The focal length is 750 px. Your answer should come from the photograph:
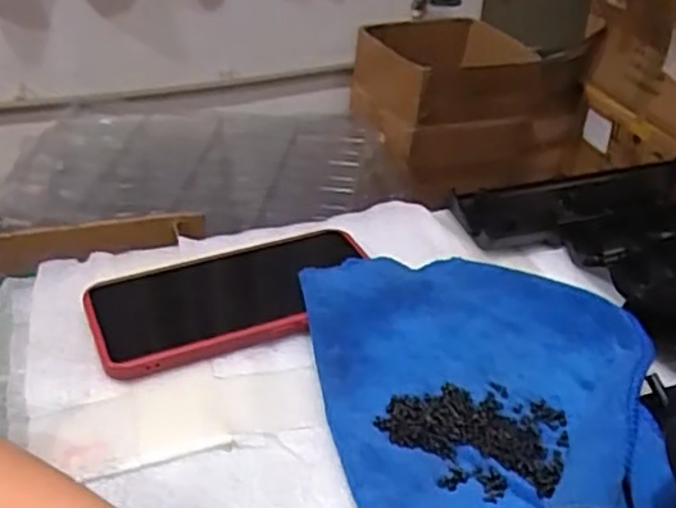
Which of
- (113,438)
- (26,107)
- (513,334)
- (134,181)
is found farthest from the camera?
(26,107)

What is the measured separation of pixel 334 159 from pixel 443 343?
112.7cm

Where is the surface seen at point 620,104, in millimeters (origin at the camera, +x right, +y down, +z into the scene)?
(623, -330, 1654)

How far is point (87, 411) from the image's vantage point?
14.39 inches

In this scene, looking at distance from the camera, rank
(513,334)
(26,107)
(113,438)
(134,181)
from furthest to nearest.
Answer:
1. (26,107)
2. (134,181)
3. (513,334)
4. (113,438)

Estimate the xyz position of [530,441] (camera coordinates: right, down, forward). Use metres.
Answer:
(0.089, 0.087, 0.345)

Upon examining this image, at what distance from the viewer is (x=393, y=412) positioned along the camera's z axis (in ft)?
1.180

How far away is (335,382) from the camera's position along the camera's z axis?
0.371 m

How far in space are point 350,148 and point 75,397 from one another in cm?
121.6

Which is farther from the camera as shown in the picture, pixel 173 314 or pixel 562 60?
pixel 562 60

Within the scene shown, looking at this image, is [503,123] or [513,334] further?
[503,123]

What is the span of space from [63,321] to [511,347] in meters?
0.245

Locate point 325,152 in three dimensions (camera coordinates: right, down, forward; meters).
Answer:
(-0.026, -0.206, 1.511)

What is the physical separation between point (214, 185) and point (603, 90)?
34.77 inches

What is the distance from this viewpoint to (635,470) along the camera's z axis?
0.989 feet

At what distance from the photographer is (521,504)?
316 mm

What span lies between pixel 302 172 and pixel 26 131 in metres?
0.584

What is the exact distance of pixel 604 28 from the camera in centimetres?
160.8

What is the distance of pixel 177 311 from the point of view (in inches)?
16.83

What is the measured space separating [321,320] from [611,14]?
143.2 cm

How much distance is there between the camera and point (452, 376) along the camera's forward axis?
37.8 centimetres

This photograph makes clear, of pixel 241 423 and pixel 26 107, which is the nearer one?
pixel 241 423

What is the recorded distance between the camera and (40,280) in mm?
447
